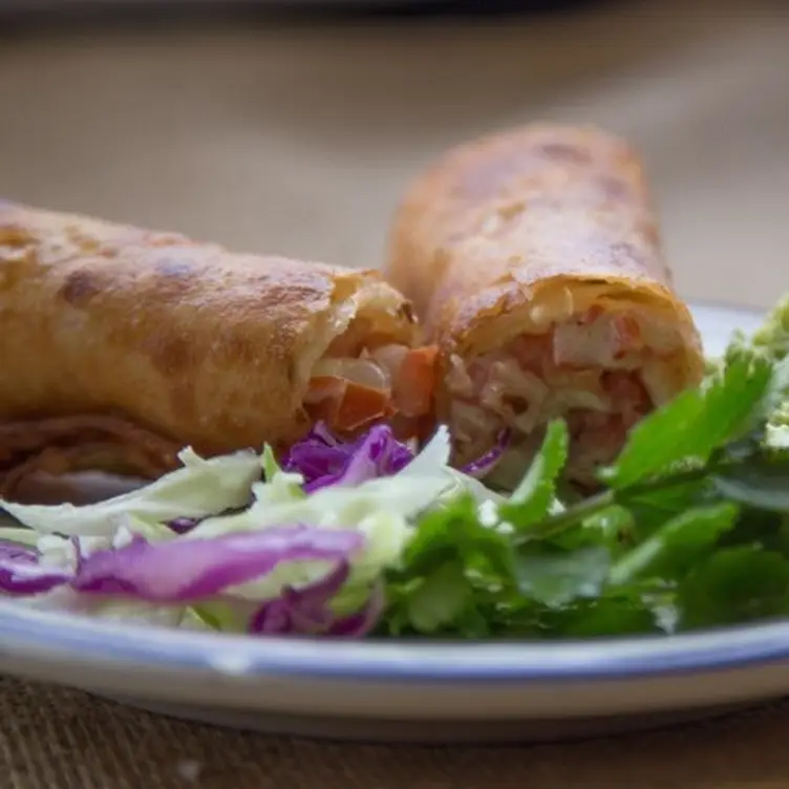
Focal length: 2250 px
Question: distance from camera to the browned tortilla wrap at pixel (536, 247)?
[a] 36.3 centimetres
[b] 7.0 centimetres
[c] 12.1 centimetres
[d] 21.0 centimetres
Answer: [a] 36.3 centimetres

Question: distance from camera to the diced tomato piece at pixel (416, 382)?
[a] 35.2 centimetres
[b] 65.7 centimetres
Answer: [a] 35.2 centimetres

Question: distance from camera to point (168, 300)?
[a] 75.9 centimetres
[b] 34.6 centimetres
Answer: [b] 34.6 centimetres

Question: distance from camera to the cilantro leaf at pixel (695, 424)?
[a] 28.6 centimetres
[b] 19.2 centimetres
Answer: [a] 28.6 centimetres

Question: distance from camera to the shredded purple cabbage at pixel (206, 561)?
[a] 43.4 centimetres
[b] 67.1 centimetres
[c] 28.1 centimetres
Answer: [c] 28.1 centimetres

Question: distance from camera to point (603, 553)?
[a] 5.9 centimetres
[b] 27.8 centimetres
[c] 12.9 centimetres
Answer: [b] 27.8 centimetres

